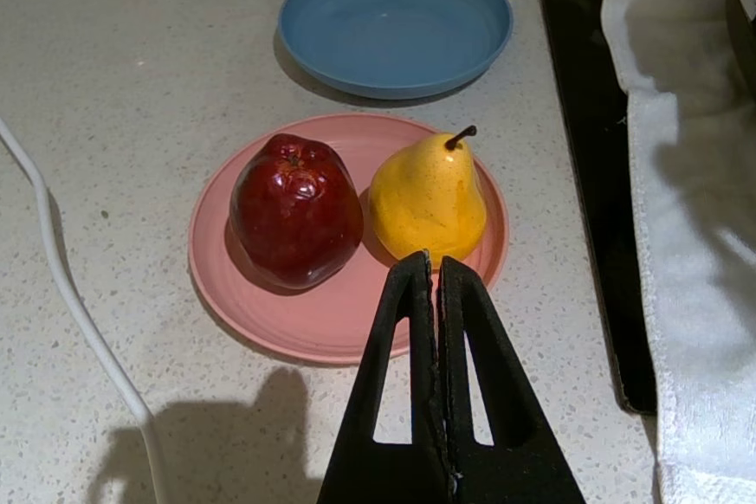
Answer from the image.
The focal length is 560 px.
If the photo is rotated 180 degrees, on which side of the red apple does the yellow pear appear, right or left?
left

A tight bounding box around the yellow pear must grow to also include the red apple. Which side edge has to be pushed outward, the right or left one?
left

